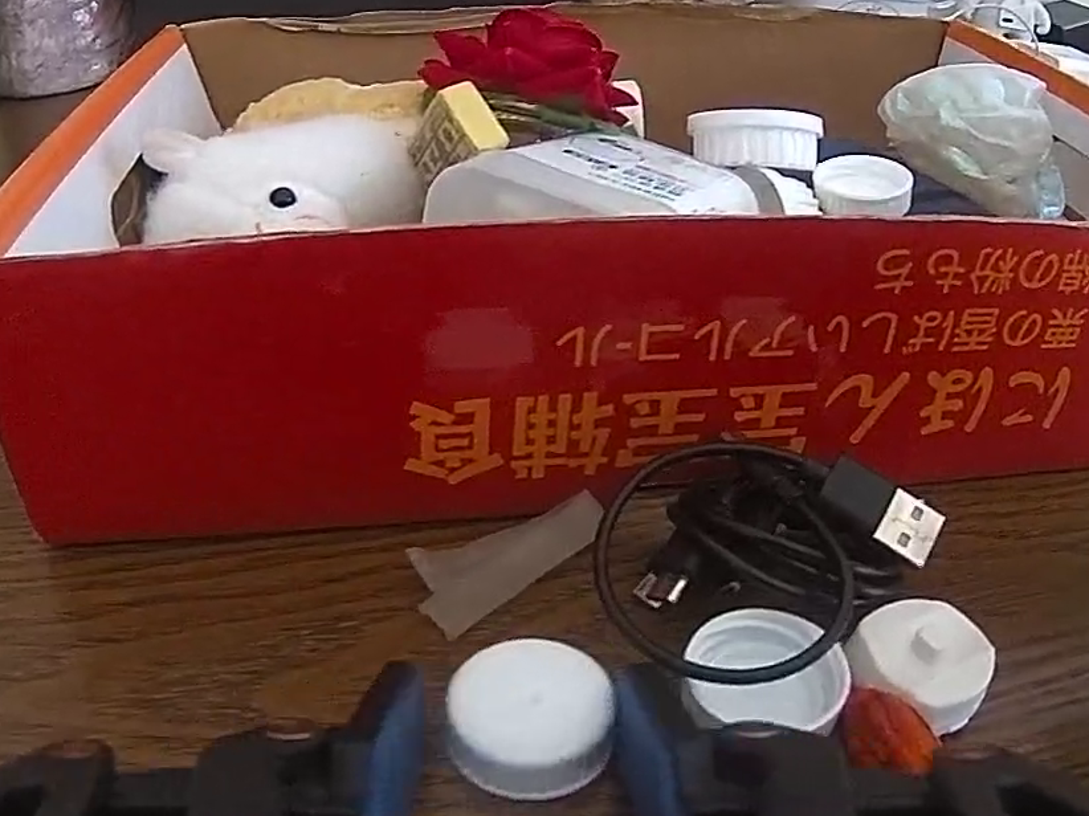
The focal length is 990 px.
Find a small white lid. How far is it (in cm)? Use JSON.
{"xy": [922, 657], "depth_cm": 16.9}
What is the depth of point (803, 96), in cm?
38.8
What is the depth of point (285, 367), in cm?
18.4
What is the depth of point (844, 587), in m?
0.169
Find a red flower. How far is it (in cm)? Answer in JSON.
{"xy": [525, 58], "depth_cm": 25.5}
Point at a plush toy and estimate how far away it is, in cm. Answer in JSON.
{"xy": [266, 184], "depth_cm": 23.9}
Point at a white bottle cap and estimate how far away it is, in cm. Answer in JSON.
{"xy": [531, 734], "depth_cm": 14.6}
